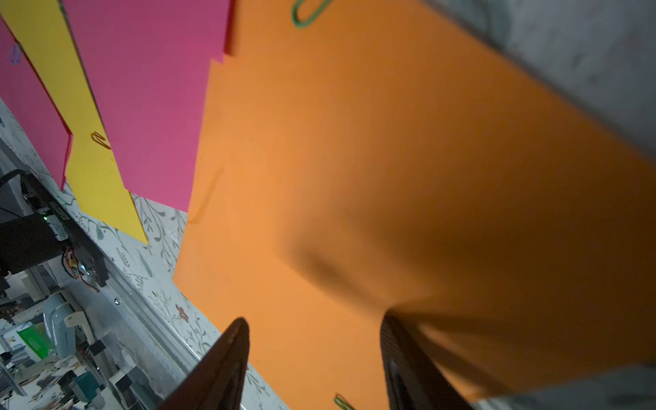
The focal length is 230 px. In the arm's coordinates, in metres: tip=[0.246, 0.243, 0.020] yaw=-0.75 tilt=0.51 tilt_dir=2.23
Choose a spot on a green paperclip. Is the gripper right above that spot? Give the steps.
Green paperclip: pixel (301, 24)
Spot straight below the gripper: (334, 308)
Error right in the picture ≈ -0.011 m
Error up in the picture ≈ 0.103 m
Picture right, in the arm's axes = (cos(yaw), sin(yaw)) = (cos(-0.75), sin(-0.75)) = (0.732, -0.682)
Picture up, in the arm's axes = (-sin(yaw), cos(yaw)) = (0.682, 0.732)
Move = error right * picture right + error up * picture up = -0.011 * (0.732, -0.682) + 0.103 * (0.682, 0.732) = (0.062, 0.083) m
Goal = tip + move = (0.246, 0.243) + (0.062, 0.083) = (0.308, 0.326) m
Length of the move = sqrt(0.062^2 + 0.083^2) = 0.104 m
Lined up (within 0.02 m)? 0.104 >= 0.02, so no
